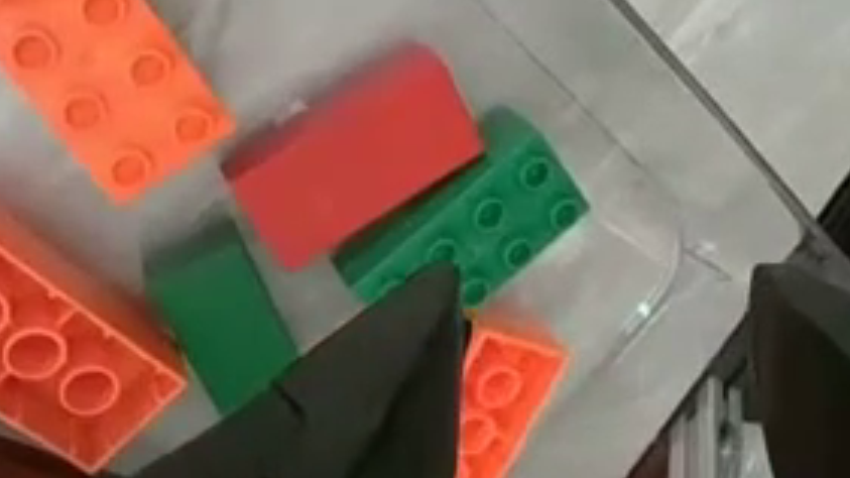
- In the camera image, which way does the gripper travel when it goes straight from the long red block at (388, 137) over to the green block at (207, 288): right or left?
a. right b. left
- b.
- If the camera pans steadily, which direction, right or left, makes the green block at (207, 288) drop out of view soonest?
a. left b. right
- b.
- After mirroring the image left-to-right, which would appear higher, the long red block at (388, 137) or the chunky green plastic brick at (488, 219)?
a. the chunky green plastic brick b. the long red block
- b.
